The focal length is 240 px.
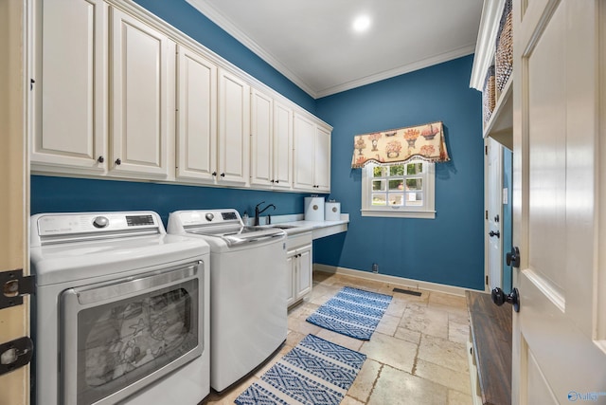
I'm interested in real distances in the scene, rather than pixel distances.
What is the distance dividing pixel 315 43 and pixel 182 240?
279cm

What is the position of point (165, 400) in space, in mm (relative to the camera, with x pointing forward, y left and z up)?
(1226, 704, -1011)

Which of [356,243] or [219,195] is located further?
[356,243]

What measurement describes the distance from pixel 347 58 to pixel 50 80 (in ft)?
10.0

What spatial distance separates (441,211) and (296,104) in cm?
247

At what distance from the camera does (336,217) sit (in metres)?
3.83

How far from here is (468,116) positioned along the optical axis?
3.01 m

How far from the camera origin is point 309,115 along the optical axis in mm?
3453

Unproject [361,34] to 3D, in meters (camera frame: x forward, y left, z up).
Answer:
(2.78, -0.67, 1.94)

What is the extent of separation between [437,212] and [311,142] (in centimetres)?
199

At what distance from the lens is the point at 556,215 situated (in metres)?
0.53

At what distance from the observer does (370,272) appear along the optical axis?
3691mm

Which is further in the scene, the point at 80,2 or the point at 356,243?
the point at 356,243

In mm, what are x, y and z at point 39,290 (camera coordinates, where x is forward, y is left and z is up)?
(884, 971, -324)

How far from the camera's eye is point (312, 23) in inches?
103

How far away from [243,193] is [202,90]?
1.16 metres

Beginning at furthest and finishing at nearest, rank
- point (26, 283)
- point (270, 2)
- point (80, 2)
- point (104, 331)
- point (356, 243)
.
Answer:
point (356, 243) > point (270, 2) > point (80, 2) > point (104, 331) > point (26, 283)

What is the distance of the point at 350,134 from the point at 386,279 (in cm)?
232

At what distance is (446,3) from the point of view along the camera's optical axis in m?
2.34

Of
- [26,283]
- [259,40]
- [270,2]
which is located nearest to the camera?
[26,283]

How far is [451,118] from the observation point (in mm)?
3119

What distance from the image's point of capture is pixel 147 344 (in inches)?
47.8

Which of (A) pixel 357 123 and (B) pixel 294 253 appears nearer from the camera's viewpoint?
(B) pixel 294 253
